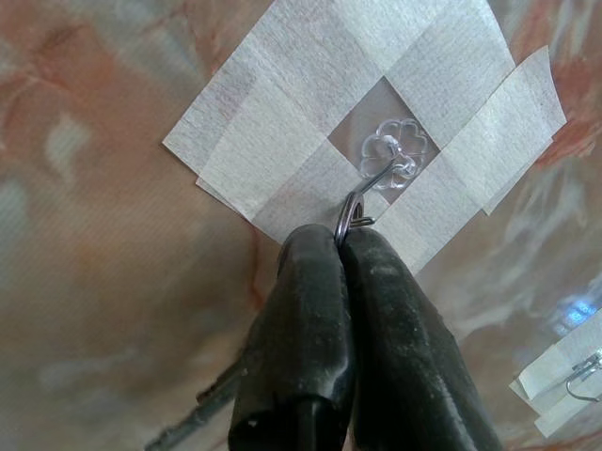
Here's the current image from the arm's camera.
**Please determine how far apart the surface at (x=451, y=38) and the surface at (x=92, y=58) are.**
Around 9 cm.

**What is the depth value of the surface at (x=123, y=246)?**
Around 11 cm.

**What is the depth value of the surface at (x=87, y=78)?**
Around 9 cm.

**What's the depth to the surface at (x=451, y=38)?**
Around 11 cm.

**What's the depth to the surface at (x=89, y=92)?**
Around 9 cm.

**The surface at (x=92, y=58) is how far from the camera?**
Around 8 cm.

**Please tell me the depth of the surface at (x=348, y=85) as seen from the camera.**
Around 10 cm.

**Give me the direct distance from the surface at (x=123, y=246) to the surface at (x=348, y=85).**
Around 8 cm.

